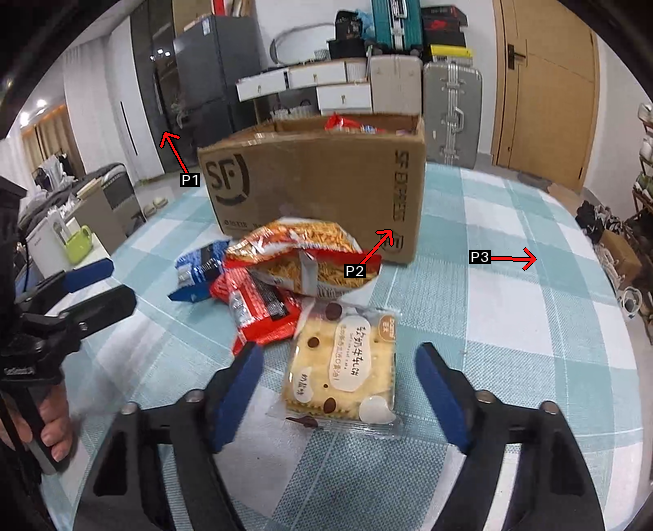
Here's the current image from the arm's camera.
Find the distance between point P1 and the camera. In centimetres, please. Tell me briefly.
Point P1 lies at roughly 210.7 cm from the camera.
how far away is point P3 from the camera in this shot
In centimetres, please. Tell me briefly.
From where the picture was taken, point P3 is about 22.2 cm away.
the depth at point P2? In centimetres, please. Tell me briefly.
The range from the camera to point P2 is 19.6 cm.
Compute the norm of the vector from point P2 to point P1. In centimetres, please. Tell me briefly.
The distance from point P2 to point P1 is 338.1 cm.
